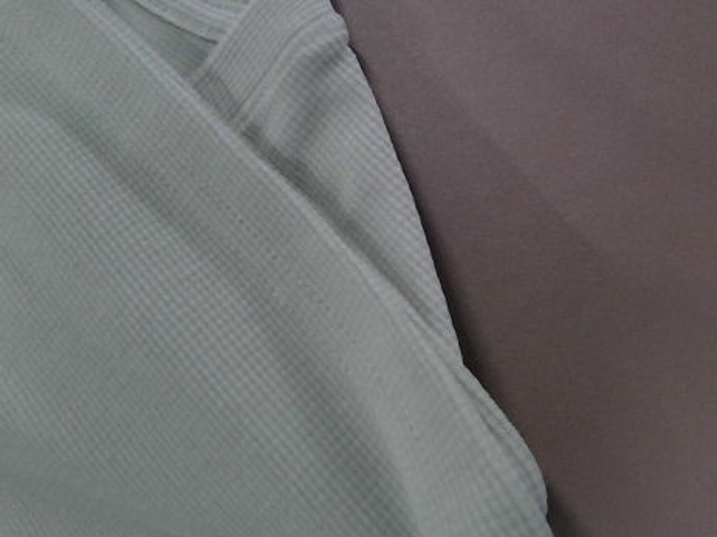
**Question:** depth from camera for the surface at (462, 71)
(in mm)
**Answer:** Estimated at 185mm.

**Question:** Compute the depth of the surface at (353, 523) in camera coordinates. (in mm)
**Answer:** Somewhere near 177mm.

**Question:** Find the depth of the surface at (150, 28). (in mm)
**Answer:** Roughly 200mm.

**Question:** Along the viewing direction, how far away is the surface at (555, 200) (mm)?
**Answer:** Roughly 182mm.

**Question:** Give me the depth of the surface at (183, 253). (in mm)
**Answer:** Maybe 197mm.

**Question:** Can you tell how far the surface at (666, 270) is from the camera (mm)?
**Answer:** Approximately 177mm.

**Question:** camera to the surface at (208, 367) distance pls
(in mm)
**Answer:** I'd say 192mm.

